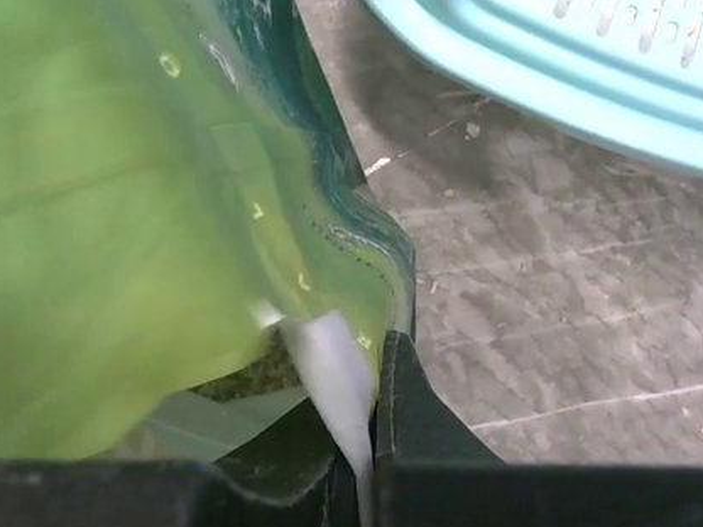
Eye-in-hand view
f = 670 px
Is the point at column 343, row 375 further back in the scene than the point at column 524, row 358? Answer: no
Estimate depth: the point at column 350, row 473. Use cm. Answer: 7.8cm
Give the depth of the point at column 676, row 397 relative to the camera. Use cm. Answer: 30.7cm
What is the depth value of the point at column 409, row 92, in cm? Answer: 31.0cm
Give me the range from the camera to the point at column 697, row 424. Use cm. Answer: 30.7cm
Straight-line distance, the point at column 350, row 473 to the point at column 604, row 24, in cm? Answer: 17.8cm
